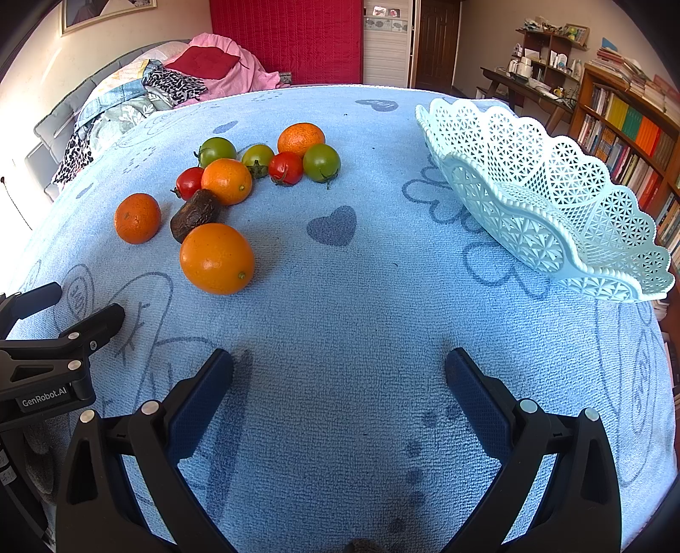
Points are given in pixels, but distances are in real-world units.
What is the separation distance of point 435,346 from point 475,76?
4.514 metres

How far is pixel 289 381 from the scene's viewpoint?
0.351 ft

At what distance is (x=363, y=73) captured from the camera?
227.2cm

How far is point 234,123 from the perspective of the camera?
11.28 inches

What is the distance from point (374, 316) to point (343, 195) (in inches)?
3.85

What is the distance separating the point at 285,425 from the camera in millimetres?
95

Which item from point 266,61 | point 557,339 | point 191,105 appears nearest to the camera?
point 557,339

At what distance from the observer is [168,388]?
0.333 feet

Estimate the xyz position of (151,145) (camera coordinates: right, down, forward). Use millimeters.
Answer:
(-278, -200, 279)

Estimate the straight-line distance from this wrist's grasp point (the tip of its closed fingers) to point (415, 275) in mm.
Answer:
57

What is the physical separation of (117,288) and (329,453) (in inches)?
6.76

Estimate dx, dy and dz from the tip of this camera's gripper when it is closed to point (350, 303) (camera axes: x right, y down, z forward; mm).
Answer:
(6, -24, 0)

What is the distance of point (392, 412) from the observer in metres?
0.098

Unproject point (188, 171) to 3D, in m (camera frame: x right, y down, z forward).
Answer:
(-0.120, -0.087, 0.174)

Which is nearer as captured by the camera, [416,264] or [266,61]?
[416,264]

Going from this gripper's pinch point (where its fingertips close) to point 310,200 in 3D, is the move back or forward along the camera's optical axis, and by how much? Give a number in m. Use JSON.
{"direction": "forward", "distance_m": 0.049}

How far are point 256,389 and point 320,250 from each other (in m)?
0.084

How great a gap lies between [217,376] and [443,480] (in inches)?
4.02

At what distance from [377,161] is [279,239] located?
118mm

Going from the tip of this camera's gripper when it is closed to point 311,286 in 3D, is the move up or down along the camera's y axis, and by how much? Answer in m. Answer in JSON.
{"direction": "up", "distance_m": 0.033}

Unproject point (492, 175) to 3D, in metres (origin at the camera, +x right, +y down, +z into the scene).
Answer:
(0.138, -0.092, 0.189)

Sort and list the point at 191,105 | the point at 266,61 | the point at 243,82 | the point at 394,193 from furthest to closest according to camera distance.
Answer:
the point at 266,61, the point at 243,82, the point at 191,105, the point at 394,193

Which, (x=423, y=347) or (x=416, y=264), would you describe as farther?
(x=416, y=264)

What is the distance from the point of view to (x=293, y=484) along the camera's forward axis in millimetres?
80

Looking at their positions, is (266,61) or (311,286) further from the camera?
(266,61)

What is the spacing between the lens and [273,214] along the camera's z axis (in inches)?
6.72

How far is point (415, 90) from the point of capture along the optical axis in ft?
1.291
